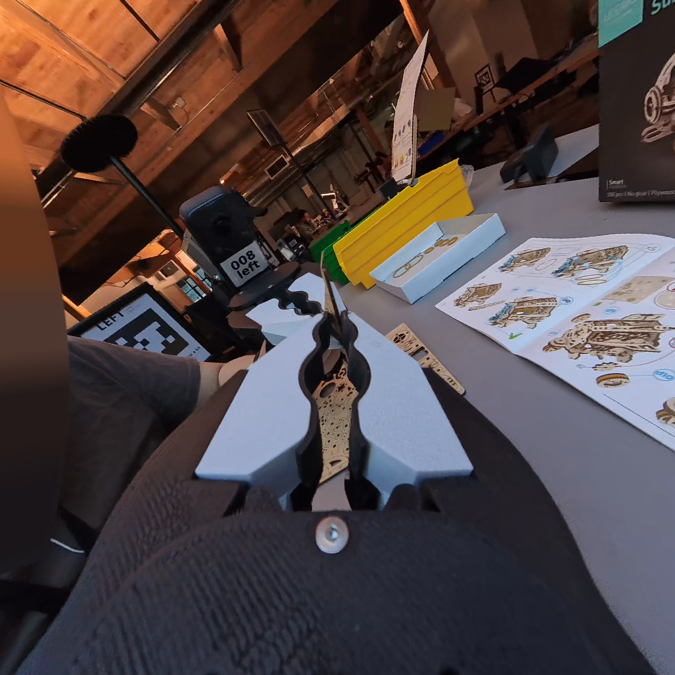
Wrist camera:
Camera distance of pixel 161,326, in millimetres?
About 849 mm.
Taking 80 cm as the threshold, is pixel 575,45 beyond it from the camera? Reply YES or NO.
YES
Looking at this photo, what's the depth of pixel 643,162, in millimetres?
Somewhere near 245 mm.
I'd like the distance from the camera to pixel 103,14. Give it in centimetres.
Depth: 259.6 cm.
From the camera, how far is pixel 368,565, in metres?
Its depth is about 0.046 m.
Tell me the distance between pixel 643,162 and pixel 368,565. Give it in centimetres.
Estimated: 37.8 cm.
